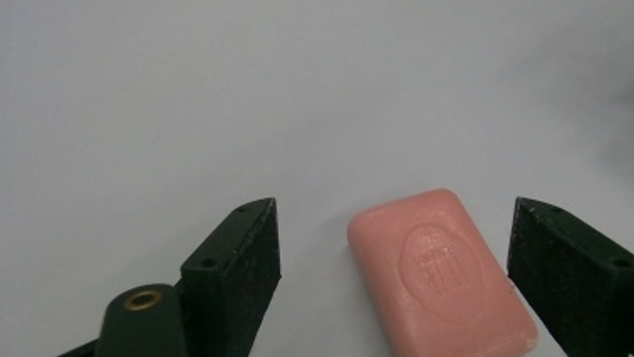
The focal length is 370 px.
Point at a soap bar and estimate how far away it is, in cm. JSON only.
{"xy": [455, 319], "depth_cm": 13.4}
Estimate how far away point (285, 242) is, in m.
0.18
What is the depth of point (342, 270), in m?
0.17
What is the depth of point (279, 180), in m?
0.20
